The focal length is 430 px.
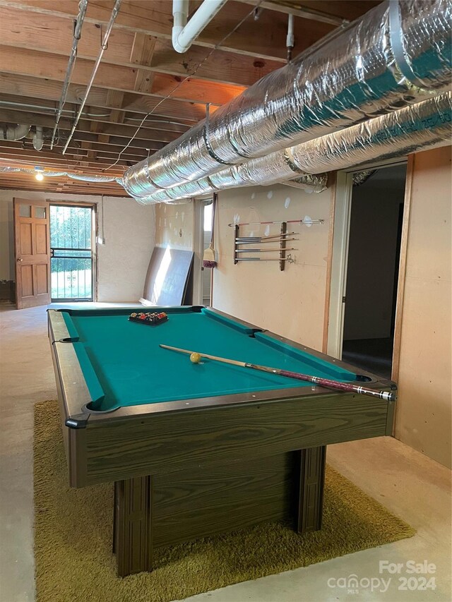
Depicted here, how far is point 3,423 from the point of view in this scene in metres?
3.20

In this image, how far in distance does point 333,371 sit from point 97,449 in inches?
43.9

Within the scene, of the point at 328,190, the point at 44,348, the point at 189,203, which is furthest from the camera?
the point at 189,203

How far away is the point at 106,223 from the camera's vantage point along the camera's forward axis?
29.3ft

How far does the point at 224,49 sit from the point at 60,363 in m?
1.71

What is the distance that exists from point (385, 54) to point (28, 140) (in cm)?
416

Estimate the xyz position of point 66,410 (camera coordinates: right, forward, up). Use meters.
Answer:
(-0.54, 1.46, -0.37)

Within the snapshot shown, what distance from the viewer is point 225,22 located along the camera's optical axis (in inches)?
81.1

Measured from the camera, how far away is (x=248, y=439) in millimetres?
1593

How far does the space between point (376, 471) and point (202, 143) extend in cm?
240

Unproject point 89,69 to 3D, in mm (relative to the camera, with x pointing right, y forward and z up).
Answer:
(-854, 2689, 1448)

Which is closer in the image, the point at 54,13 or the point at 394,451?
the point at 54,13

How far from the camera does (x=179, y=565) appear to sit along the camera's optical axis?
1.83m

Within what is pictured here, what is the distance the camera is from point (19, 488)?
2.39m

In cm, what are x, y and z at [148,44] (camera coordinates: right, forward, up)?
(-40, 220, 132)

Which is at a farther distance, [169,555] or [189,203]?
[189,203]

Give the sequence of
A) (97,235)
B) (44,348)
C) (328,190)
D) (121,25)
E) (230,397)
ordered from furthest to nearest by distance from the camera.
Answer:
(97,235)
(44,348)
(328,190)
(121,25)
(230,397)

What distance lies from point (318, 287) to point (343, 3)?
2.45 metres

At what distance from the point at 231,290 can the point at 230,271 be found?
25cm

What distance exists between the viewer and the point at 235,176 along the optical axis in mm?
3883

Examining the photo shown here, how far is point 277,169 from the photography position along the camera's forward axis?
10.9ft

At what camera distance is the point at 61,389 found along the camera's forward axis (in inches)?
66.8
